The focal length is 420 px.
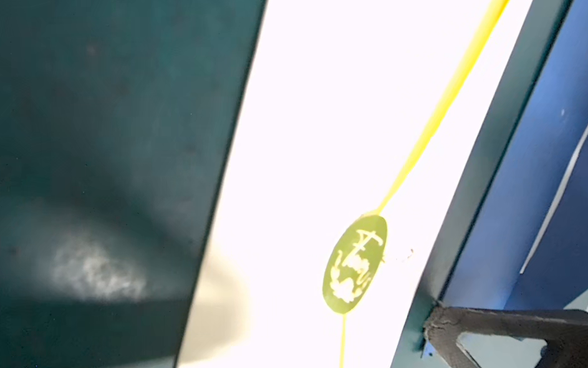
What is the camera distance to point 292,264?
4.27 inches

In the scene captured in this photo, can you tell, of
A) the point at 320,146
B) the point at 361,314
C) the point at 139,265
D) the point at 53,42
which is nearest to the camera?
the point at 53,42

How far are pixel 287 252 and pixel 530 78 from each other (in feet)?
0.438

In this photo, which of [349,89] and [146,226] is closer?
[146,226]

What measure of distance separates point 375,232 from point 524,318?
110 mm

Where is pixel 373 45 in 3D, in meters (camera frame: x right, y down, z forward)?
(0.018, -0.030, 0.105)

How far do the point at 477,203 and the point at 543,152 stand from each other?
61 millimetres

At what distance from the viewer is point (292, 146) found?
9.6cm

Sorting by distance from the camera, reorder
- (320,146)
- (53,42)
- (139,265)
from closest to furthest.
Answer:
(53,42) < (139,265) < (320,146)

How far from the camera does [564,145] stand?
0.797 feet

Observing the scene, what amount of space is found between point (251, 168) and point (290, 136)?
0.038 ft

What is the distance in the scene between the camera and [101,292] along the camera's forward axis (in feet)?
0.234

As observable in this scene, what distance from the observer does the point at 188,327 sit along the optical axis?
0.088 meters

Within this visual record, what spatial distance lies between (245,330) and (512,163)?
0.150m

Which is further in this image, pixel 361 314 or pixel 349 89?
pixel 361 314

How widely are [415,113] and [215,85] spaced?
0.237 feet

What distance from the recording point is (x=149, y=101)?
68mm

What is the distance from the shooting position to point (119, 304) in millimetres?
75

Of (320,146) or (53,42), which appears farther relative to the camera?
(320,146)

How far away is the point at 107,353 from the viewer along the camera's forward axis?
76mm

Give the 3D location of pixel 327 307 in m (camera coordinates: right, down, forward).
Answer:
(0.010, 0.036, 0.129)

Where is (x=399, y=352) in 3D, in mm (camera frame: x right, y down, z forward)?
(45, 70, 186)

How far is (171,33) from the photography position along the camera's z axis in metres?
0.067
